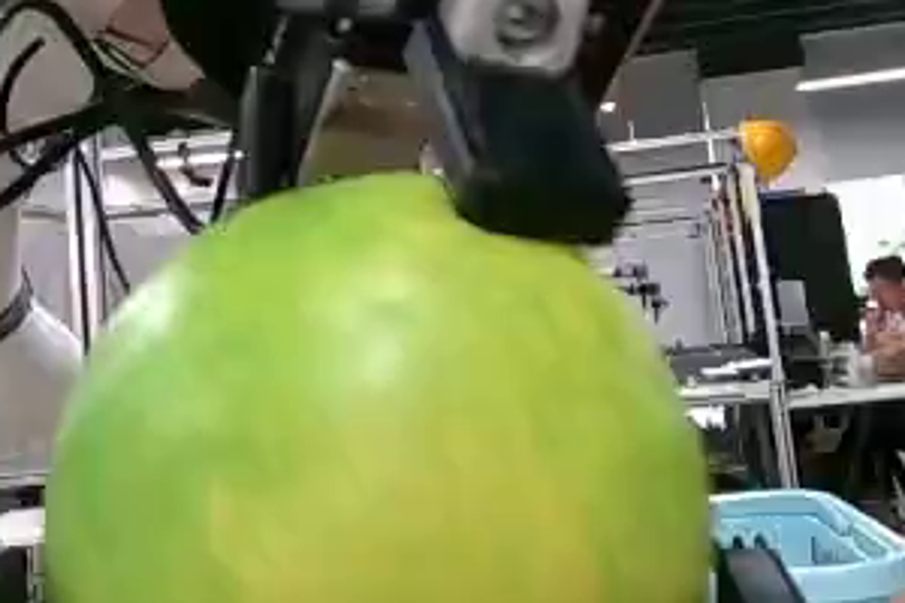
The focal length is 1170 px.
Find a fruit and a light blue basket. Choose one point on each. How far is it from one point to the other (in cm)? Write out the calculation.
Fruit: pixel (378, 514), depth ≈ 10.6 cm
Light blue basket: pixel (816, 538), depth ≈ 91.8 cm
Offset across the image ≈ 40.6 cm
Depth offset = 91.8 - 10.6 = 81.2 cm
Straight-line distance = sqrt(offset across the image^2 + depth offset^2) = sqrt(40.6^2 + 81.2^2) = 90.8 cm
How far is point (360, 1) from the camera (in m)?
0.17
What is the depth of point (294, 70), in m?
0.20
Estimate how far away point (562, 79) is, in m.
0.16
